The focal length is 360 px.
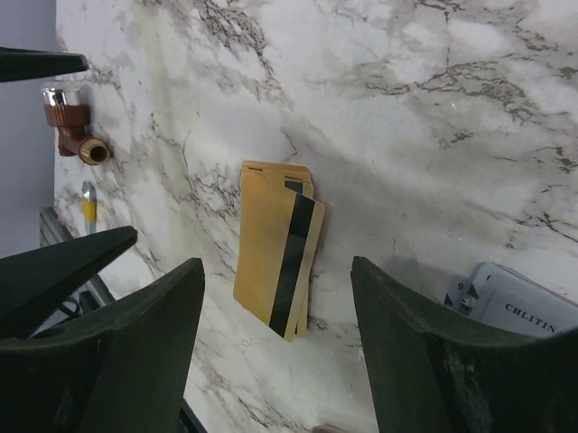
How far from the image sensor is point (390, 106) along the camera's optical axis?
0.152m

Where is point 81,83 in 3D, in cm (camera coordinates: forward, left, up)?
(38.0, 22.7, 14.7)

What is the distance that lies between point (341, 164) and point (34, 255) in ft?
0.512

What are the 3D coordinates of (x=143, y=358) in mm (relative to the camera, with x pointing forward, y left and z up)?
(87, 37, -35)

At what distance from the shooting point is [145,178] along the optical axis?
30.8 centimetres

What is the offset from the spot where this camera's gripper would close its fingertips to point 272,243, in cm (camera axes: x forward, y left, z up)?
(5.4, 0.5, 0.6)

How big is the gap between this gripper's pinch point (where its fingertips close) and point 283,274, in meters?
0.052

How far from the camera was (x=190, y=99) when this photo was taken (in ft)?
0.817

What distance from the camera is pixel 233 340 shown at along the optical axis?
25.2 centimetres

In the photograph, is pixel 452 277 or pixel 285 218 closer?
pixel 452 277

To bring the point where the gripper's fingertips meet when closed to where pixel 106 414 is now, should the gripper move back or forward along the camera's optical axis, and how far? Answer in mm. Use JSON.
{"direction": "back", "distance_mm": 79}

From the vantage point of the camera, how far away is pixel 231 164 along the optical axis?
0.227 metres

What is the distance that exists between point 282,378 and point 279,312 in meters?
0.048

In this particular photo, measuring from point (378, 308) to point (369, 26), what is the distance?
0.397 feet

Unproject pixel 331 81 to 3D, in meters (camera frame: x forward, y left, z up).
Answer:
(0.169, -0.019, 0.066)

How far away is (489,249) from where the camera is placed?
0.133 meters

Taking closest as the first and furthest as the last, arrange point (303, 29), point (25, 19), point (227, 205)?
point (303, 29)
point (227, 205)
point (25, 19)

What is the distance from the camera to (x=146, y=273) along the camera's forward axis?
0.331 metres

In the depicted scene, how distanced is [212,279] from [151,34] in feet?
0.639

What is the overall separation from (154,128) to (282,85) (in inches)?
5.66

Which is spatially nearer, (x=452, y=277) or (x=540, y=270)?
(x=540, y=270)

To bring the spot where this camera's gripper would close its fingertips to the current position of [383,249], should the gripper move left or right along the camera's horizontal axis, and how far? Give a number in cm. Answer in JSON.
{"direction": "right", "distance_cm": 4.8}

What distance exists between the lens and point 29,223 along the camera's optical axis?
1.819ft

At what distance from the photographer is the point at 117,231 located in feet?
0.613

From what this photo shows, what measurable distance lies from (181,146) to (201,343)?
155 millimetres

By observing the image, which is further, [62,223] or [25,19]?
[62,223]

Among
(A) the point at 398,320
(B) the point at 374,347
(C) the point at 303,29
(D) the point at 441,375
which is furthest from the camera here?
(C) the point at 303,29
